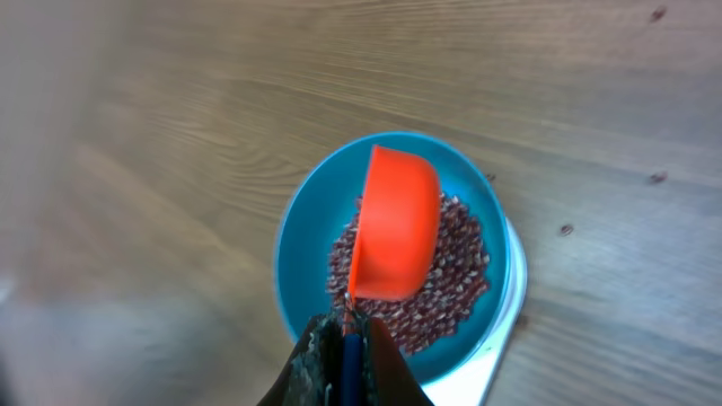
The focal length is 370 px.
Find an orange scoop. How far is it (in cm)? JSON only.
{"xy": [397, 231], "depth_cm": 12.8}
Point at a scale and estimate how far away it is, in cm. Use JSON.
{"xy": [459, 389], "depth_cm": 26.5}
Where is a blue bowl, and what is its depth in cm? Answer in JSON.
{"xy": [322, 209], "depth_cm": 30.0}
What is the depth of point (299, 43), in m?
0.49
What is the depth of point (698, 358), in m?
0.23
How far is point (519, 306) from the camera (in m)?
0.27
